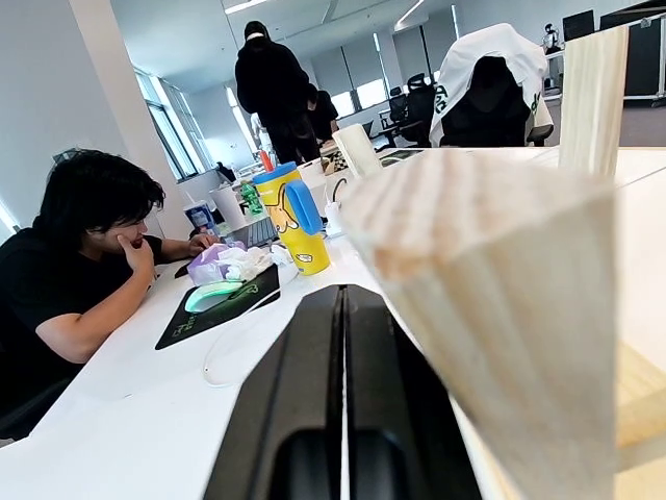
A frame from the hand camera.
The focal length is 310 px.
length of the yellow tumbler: 0.201 m
